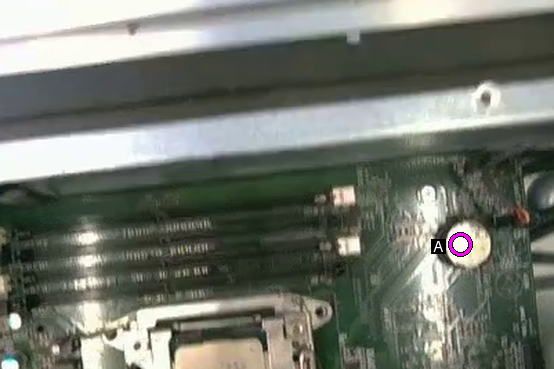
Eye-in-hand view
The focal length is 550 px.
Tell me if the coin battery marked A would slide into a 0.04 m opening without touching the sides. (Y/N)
Y

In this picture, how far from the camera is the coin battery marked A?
0.24 m

